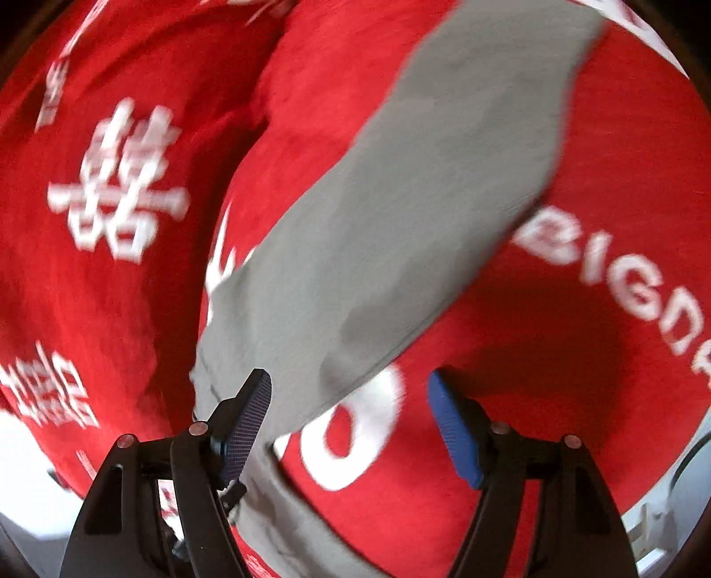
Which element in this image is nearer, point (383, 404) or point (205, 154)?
point (383, 404)

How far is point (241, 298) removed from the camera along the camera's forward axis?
223 millimetres

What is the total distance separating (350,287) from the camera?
14.8 centimetres

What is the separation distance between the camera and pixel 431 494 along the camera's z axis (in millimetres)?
117

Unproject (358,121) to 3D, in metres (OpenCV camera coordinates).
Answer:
(0.004, -0.121, 0.160)

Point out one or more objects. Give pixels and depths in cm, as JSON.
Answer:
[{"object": "red sofa cover", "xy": [133, 311], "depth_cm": 29.1}]

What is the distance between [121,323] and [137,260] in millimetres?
104

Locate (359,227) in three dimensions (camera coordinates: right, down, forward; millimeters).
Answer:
(4, -38, 144)

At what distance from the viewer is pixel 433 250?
0.116 m

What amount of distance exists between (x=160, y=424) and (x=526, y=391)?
62.3 cm

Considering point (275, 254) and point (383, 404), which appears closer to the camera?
point (383, 404)

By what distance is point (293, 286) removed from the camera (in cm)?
17.7

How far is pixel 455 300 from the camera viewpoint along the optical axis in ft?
0.375

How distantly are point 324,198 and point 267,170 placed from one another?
0.349ft

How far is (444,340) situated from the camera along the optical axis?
0.119 meters

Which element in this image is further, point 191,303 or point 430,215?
point 191,303

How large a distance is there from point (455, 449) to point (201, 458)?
0.274 ft

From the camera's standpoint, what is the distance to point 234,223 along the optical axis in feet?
0.847
